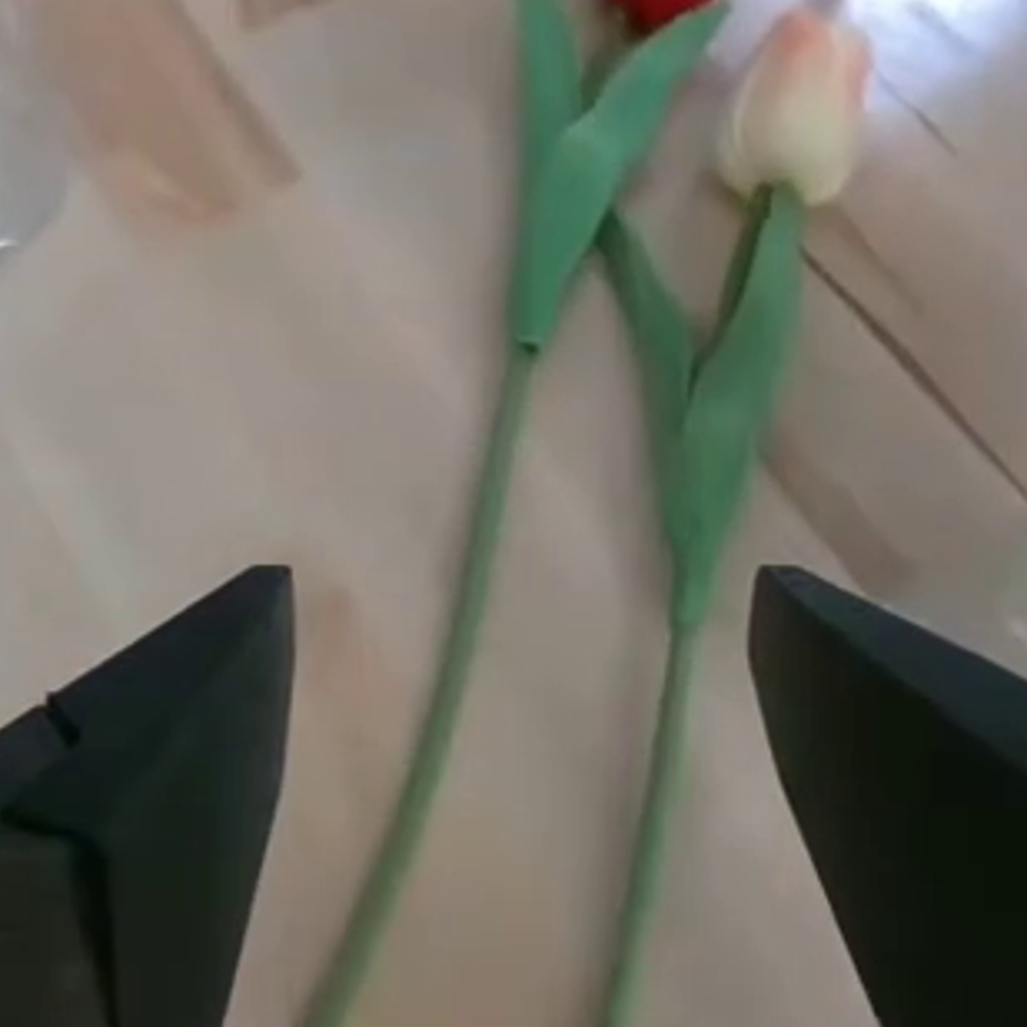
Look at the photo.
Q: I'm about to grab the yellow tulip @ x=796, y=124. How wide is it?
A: 0.028 m or so.
